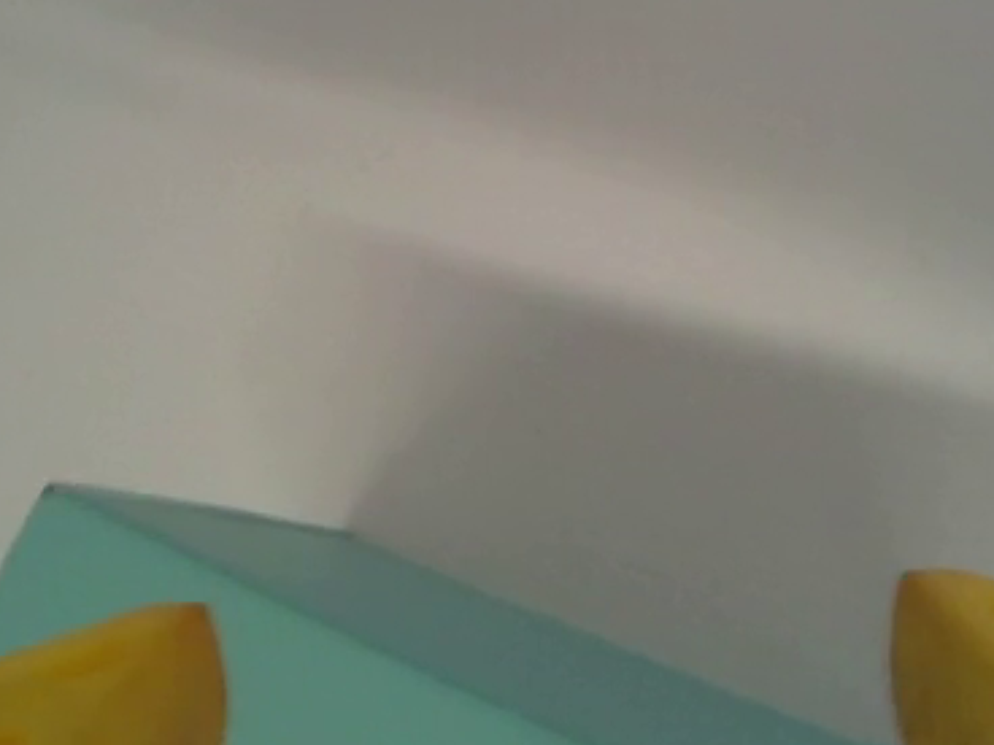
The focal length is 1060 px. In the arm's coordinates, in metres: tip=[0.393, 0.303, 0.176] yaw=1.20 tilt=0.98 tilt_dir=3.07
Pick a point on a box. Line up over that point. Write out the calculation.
Box: pixel (468, 724)
Where the gripper would land: (834, 698)
Gap right in the picture ≈ -0.038 m
Gap up in the picture ≈ -0.006 m
Picture right, in the arm's axes = (cos(yaw), sin(yaw)) = (cos(1.20), sin(1.20)) = (0.362, 0.932)
Picture up, in the arm's axes = (-sin(yaw), cos(yaw)) = (-0.932, 0.362)
Move = gap right × picture right + gap up × picture up = -0.038 × (0.362, 0.932) + (-0.006) × (-0.932, 0.362) = (-0.008, -0.038) m
New position = tip + move = (0.393, 0.303) + (-0.008, -0.038) = (0.385, 0.265) m
Length of the move = √((-0.008)² + (-0.038)²) = 0.039 m
Lined up already (within 0.02 m)? 0.039 ≥ 0.02, so no
